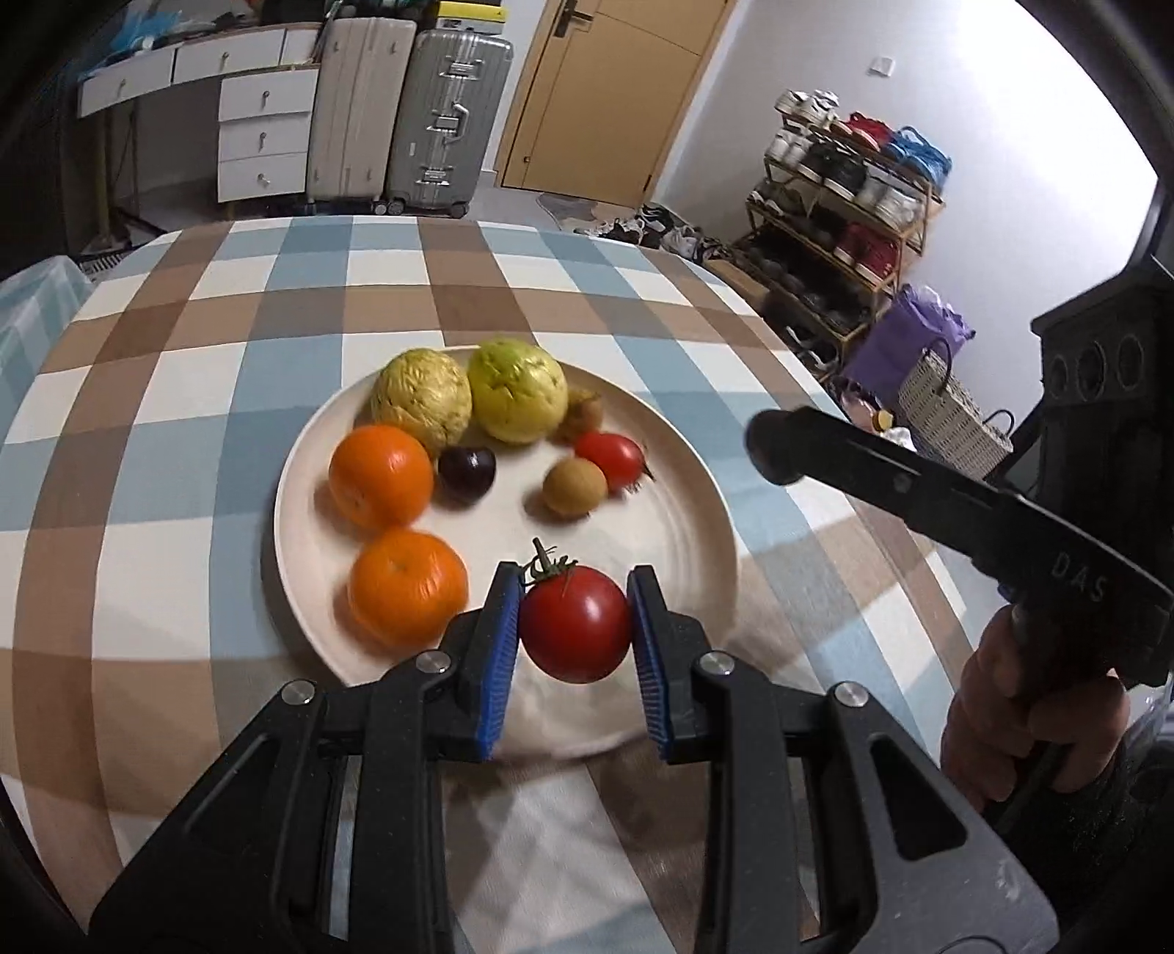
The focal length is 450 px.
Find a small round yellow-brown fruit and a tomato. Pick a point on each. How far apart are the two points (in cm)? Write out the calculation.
Small round yellow-brown fruit: pixel (577, 485), depth ≈ 22.6 cm
Tomato: pixel (617, 455), depth ≈ 24.4 cm
Gap in the image plane ≈ 2.7 cm
Depth gap = 24.4 − 22.6 = 1.8 cm
Total distance = √(gap in the image plane² + depth gap²) = √(2.7² + 1.8²) = 3.2 cm
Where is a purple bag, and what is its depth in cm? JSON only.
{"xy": [919, 316], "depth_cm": 117.2}
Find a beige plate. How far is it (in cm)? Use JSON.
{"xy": [674, 525], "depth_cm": 25.7}
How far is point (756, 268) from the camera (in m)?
1.770
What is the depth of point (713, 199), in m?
2.276
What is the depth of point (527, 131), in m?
2.041
